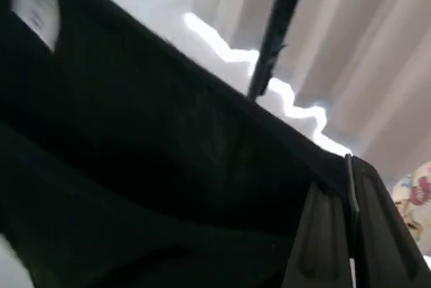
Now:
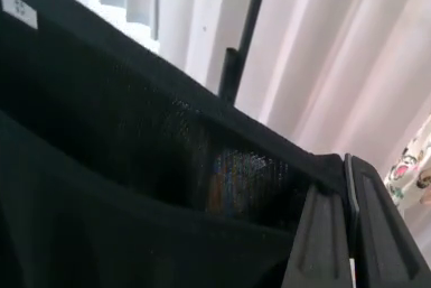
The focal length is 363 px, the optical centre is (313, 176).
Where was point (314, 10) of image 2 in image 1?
out of view
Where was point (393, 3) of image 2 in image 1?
out of view
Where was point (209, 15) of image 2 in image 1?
out of view
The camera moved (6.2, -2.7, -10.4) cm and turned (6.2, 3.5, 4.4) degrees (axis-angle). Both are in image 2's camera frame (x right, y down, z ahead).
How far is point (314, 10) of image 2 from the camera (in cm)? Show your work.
Match in image 1: out of view, so can't triangulate
Depth by eye ≈ 113.0 cm
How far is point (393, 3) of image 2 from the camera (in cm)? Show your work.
Match in image 1: out of view, so can't triangulate
Depth by eye ≈ 98.1 cm
